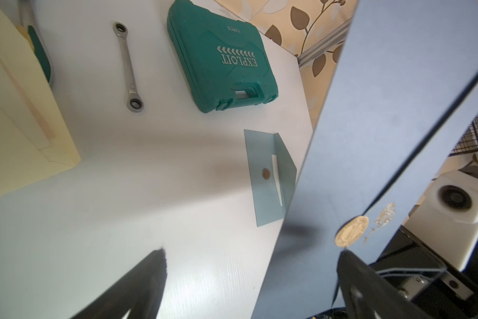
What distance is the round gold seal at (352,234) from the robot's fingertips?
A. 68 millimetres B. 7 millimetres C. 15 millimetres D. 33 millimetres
A
